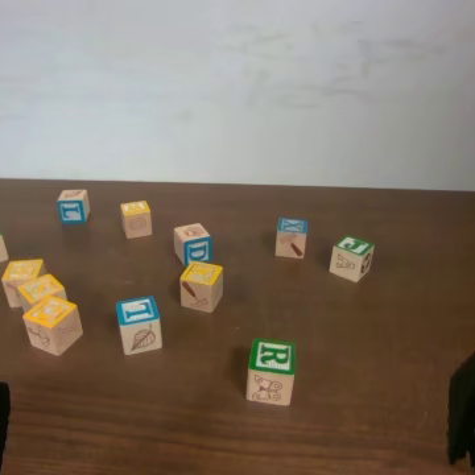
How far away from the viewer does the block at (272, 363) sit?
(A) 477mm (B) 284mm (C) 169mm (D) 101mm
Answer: B
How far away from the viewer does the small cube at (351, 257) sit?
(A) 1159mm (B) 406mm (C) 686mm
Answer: B
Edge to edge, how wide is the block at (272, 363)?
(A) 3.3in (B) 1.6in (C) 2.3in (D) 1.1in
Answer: D
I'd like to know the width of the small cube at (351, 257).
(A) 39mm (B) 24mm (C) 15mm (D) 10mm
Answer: A
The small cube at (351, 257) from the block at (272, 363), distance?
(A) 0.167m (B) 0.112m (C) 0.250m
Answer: A
